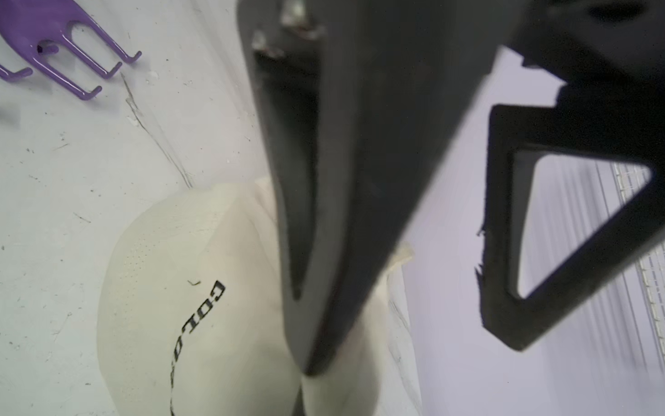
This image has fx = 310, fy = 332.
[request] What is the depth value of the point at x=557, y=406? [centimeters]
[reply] 44.1 cm
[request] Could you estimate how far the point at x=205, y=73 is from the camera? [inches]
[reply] 13.9 in
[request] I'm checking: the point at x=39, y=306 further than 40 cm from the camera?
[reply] no
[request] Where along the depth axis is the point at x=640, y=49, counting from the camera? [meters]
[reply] 0.063 m
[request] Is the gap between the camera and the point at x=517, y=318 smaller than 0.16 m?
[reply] yes
